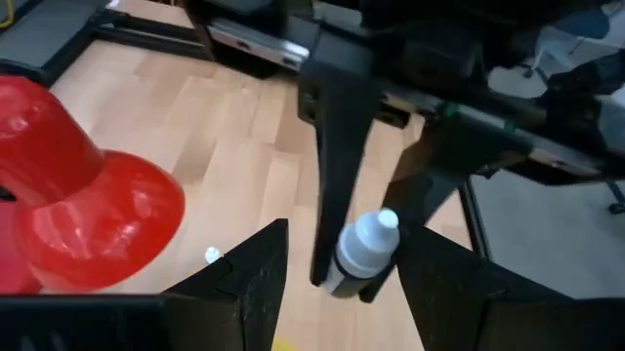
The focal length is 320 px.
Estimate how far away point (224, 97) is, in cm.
59.4
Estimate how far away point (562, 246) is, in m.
1.62
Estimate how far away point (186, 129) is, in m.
0.53
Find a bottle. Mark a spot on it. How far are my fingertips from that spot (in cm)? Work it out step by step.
Where the fingertips would meet: pixel (344, 234), depth ≈ 11.0 cm
Bottle: pixel (367, 243), depth ≈ 9.9 cm
Forward = object depth - fingertip depth = 9.9 - 11.0 = -1.1 cm
Right of the fingertips ≈ 0.6 cm
Down from the fingertips ≈ 0.1 cm
Distance = √(forward² + right² + down²) = √((-1.1)² + 0.6² + 0.1²) = 1.3 cm
